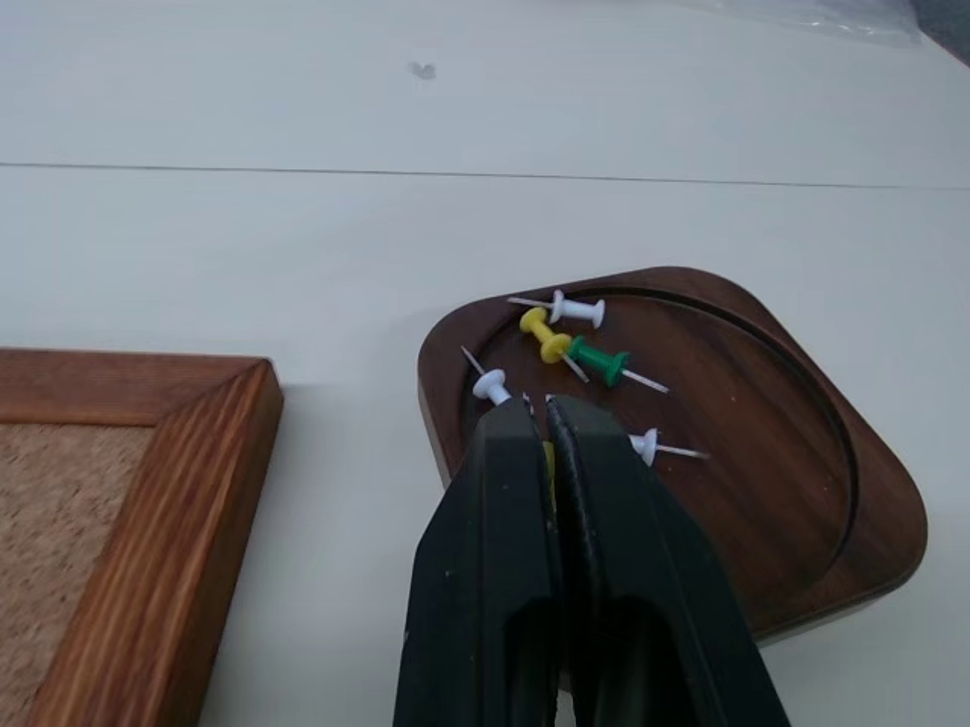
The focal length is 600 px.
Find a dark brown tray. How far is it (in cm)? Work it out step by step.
Location: (788, 499)
Endpoints: (446, 316), (924, 545)
Apparent span = √((924 − 446)² + (545 − 316)²) = 530 px
Physical span ≈ 13.0 cm
Distance = focal length × physical span / apparent span = 600 × 13.0 / 530 = 14.7 cm
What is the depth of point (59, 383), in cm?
13.7
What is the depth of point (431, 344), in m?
0.16
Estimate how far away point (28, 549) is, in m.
0.11
